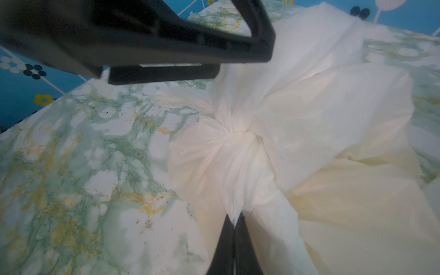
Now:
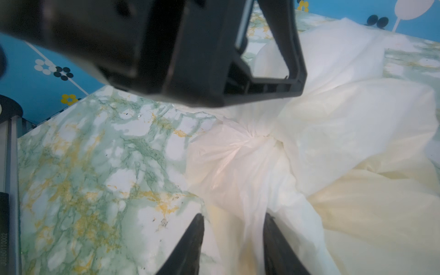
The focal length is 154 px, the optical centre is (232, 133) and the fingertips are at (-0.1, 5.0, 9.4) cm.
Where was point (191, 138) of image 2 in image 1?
[175, 136]
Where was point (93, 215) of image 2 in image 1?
[71, 221]
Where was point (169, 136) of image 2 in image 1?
[152, 134]
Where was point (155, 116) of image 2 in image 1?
[137, 114]
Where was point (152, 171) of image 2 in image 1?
[135, 171]
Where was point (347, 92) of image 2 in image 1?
[326, 79]
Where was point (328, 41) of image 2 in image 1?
[307, 26]
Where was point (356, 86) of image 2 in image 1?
[335, 72]
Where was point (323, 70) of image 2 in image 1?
[302, 58]
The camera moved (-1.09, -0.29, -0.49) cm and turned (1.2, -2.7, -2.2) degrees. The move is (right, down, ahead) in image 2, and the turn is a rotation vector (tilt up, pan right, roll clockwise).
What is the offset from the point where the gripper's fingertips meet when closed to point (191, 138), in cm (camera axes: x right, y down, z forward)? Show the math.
Same point in image 1: (175, 136)
Lens distortion: small
With the camera's turn undone = (175, 136) rotated by (-1.2, 2.7, 2.2) degrees = (183, 137)
Shift in x = 183 - 191 = -8 px, too small to triangulate
Depth ≈ 25.5 cm
Right of the camera = (x - centre x) × depth / focal length = (191 - 232) × 25.5 / 154 = -6.8 cm
Down from the camera = (y - centre y) × depth / focal length = (138 - 133) × 25.5 / 154 = 0.8 cm
Offset = (right, down, depth) - fingertips = (-6.8, 0.8, 25.5) - (-0.1, 5.0, 9.4) = (-6.7, -4.2, 16.1) cm
If I closed now, would that point be between the fingertips? no
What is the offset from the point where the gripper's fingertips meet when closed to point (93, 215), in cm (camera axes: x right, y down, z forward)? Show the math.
Same point in image 1: (71, 221)
Lens distortion: small
With the camera's turn undone = (71, 221) rotated by (-1.2, 2.7, 2.2) degrees = (81, 215)
Shift in x = 81 - 93 = -12 px
Pixels from centre = 81 - 232 = -151 px
Depth = (focal length × move right - pixels from centre × move ahead) / shift = (154 × (-1.09) - (-151) × (-0.49)) / (-12) = (-167.86 - 73.99) / (-12) = -241.85 / (-12) = 20.2 cm
Right of the camera ≈ -18.4 cm
Down from the camera ≈ 10.2 cm
Offset = (right, down, depth) - fingertips = (-18.4, 10.2, 20.2) - (-0.1, 5.0, 9.4) = (-18.3, 5.2, 10.8) cm
If I closed now, would that point be between the fingertips? no
